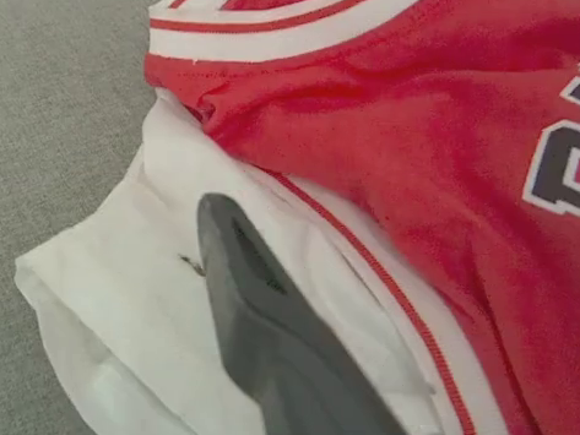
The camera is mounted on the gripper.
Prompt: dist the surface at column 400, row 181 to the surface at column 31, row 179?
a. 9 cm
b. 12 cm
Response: b. 12 cm

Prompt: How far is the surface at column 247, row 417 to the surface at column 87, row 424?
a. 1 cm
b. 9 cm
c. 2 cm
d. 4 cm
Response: d. 4 cm

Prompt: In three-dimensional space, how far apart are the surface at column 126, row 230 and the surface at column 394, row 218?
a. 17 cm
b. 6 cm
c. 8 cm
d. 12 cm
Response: c. 8 cm

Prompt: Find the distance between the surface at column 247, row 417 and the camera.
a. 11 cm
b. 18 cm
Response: b. 18 cm

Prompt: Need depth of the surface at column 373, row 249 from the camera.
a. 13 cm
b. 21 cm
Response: b. 21 cm

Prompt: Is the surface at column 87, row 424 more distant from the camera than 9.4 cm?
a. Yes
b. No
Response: a. Yes

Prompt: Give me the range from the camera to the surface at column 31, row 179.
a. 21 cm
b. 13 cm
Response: a. 21 cm

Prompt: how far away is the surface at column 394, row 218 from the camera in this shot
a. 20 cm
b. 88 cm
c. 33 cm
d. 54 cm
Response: a. 20 cm

